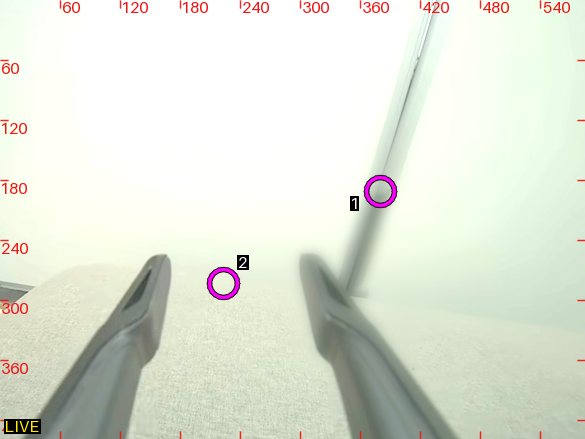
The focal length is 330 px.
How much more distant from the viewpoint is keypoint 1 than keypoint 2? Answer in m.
0.337 m
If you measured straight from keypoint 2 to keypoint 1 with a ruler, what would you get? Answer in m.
0.494 m
